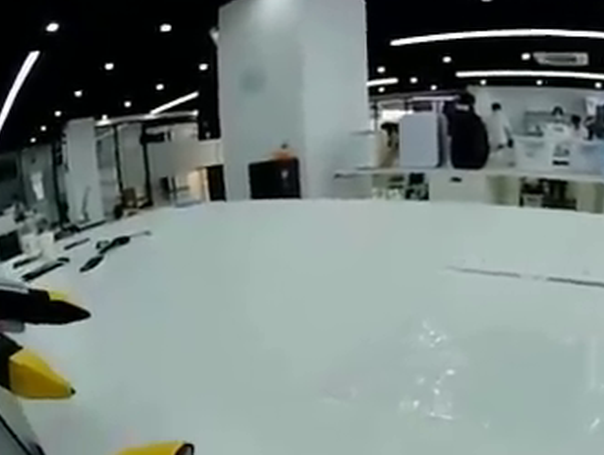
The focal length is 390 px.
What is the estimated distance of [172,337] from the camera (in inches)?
18.46

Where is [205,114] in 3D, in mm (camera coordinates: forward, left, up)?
(3420, 929, 1039)

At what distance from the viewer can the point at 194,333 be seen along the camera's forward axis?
0.474m

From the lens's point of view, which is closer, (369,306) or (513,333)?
(513,333)

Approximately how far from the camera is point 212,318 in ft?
1.691

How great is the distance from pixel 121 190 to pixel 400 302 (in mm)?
6618

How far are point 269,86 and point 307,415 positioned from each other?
2864 mm

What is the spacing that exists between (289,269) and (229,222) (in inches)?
24.34

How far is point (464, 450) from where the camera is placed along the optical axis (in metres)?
0.220

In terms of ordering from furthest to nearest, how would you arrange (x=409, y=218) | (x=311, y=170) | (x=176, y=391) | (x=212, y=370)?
(x=311, y=170)
(x=409, y=218)
(x=212, y=370)
(x=176, y=391)

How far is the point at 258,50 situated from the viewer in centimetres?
286.6

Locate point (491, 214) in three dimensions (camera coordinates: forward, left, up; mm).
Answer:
(993, -526, 43)

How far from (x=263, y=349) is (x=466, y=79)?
6.177 meters

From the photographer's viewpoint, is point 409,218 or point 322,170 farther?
point 322,170

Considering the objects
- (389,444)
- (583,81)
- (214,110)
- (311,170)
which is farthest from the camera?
(583,81)

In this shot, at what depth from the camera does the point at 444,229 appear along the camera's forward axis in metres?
0.877

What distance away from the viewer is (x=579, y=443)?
0.191 meters

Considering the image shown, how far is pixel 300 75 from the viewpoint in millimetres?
2693

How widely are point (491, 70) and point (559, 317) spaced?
5830mm

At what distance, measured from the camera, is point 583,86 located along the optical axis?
15.217 ft

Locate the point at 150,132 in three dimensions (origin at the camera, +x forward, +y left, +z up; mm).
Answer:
(6300, 2706, 1662)

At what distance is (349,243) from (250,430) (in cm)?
57.5
